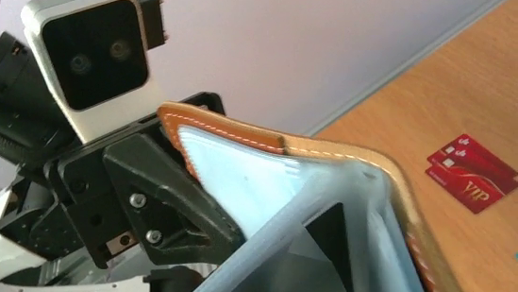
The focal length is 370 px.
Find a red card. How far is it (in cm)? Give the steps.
Position in the image: (466, 169)
Edge pixels: (441, 148), (501, 197)
Span in the image = √((501 − 441)² + (197 − 148)²) = 77 px
Real span ≈ 9.2 cm
Depth = focal length × real span / span in the image = 370 × 9.2 / 77 = 44.2 cm
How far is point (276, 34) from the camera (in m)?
0.582
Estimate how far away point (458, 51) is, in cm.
52.9
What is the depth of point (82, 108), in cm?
16.3
